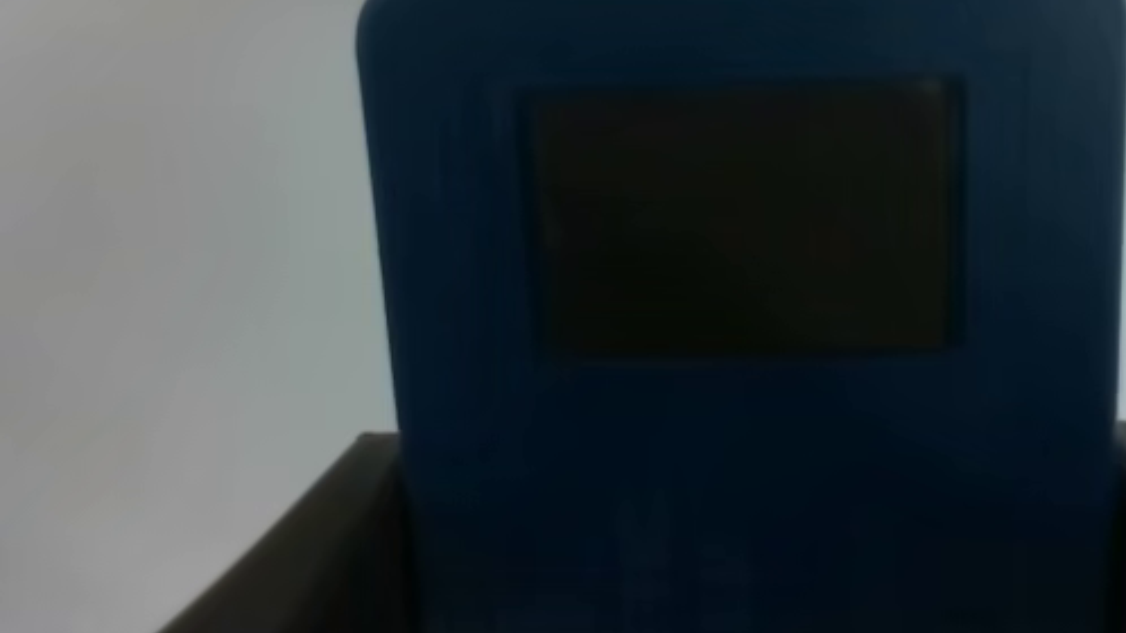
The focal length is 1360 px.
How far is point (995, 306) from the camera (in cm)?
9.7
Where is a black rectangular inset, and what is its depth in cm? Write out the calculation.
Location: (720, 222)
Edges: (537, 228), (953, 215)
Apparent size = sqrt((953 - 537)^2 + (228 - 215)^2) = 416 px
Physical size: about 2.9 cm
Depth = focal length * physical size / apparent size = 1360 * 2.9 / 416 = 9.5 cm
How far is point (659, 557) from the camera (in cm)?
10.1
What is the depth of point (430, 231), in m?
0.097
